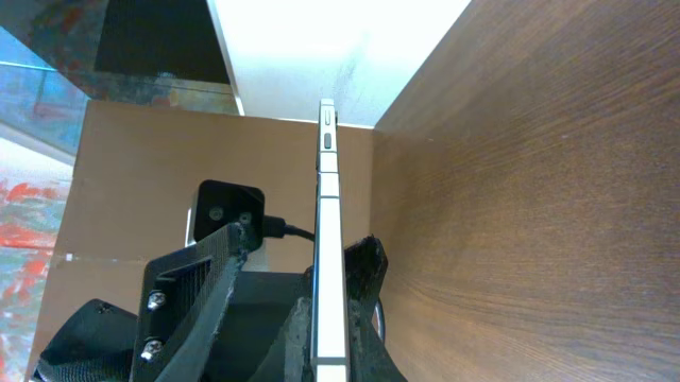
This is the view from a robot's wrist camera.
Query: What's the camera's distance to the spot at pixel x=182, y=239?
Result: It's roughly 871 mm from the lens.
Query: What's the camera's distance to the spot at pixel x=284, y=188?
Result: It's roughly 932 mm from the lens.
Query: What's the camera's distance to the spot at pixel x=43, y=99?
Result: It's roughly 1861 mm from the lens.
Query: What's the camera's distance to the spot at pixel x=393, y=54?
Result: It's roughly 619 mm from the lens.
Query: What's the camera's distance to the spot at pixel x=132, y=120?
Result: It's roughly 918 mm from the lens.
Query: What's the camera's distance to the spot at pixel x=225, y=241?
Result: It's roughly 123 mm from the lens.
Query: For this image, is the spot at pixel x=634, y=111 less than 97 mm away from the camera?
Result: nope
